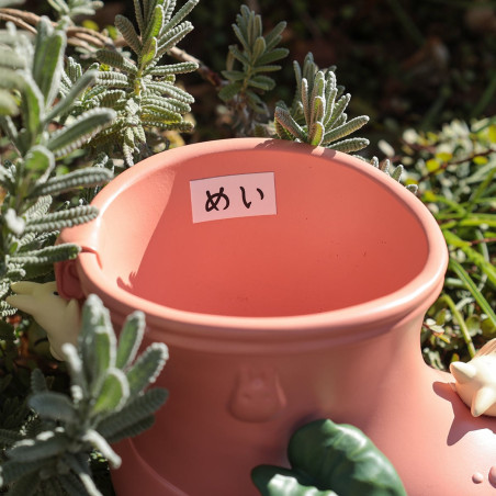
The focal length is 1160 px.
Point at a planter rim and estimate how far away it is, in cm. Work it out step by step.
Pixel: (258, 326)
Opposite edges: (64, 240), (446, 267)
Span in pixels = √((446 − 64)² + (267 − 240)²) = 383 px
True span ≈ 11.4 cm
Depth = focal length × true span ÷ span in pixels = 1160 × 11.4 ÷ 383 = 34.5 cm
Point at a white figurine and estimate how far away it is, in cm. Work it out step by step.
Pixel: (48, 312)
Opposite edges: (20, 282), (76, 340)
Span in pixels = √((76 − 20)² + (340 − 282)²) = 81 px
True span ≈ 2.6 cm
Depth = focal length × true span ÷ span in pixels = 1160 × 2.6 ÷ 81 = 37.2 cm
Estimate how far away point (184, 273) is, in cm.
43.1
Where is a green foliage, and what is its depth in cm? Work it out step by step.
Pixel: (251, 68)
Opposite edges: (243, 134), (258, 14)
Span in pixels = √((258 − 243)² + (134 − 14)²) = 121 px
True span ≈ 5.1 cm
Depth = focal length × true span ÷ span in pixels = 1160 × 5.1 ÷ 121 = 48.9 cm
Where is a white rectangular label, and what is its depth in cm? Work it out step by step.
Pixel: (233, 196)
Opposite edges: (191, 201), (274, 192)
Span in pixels = √((274 − 191)² + (201 − 192)²) = 83 px
True span ≈ 3.1 cm
Depth = focal length × true span ÷ span in pixels = 1160 × 3.1 ÷ 83 = 43.3 cm
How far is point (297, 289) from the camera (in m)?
0.447
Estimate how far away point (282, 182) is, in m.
0.423
